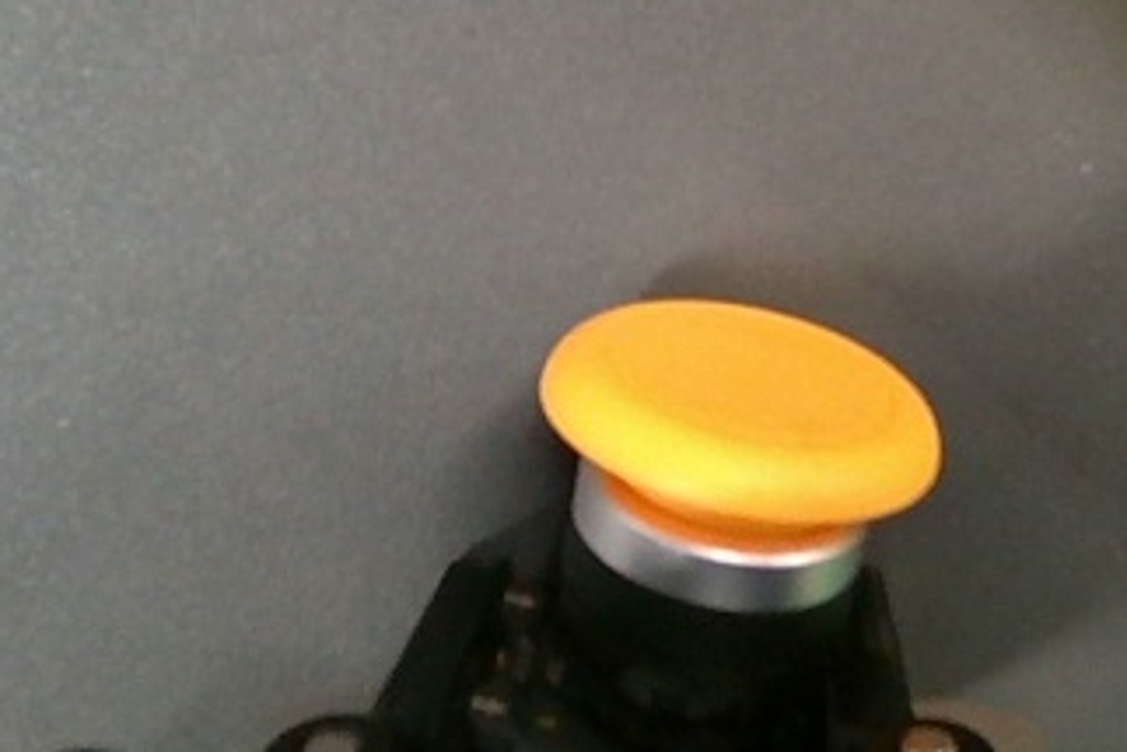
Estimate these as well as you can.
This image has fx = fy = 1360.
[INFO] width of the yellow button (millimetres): 38
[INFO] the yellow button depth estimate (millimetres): 128
